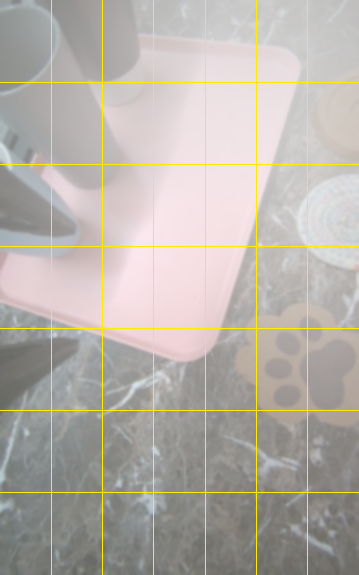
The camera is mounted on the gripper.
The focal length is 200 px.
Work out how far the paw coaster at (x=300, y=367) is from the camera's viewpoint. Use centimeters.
20.0
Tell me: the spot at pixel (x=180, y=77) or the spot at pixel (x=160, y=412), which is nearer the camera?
spot at pixel (x=160, y=412)
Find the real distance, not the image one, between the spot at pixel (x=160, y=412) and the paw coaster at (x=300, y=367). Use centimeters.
14.2
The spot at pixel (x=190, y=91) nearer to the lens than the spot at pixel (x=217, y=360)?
no
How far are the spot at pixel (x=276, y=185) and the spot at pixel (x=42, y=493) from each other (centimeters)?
41.8
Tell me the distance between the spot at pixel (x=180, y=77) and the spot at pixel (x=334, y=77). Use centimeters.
17.6
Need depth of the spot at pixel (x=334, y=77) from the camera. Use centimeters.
24.2
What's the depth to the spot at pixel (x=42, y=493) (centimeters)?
21.7
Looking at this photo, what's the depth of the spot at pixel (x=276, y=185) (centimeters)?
23.3
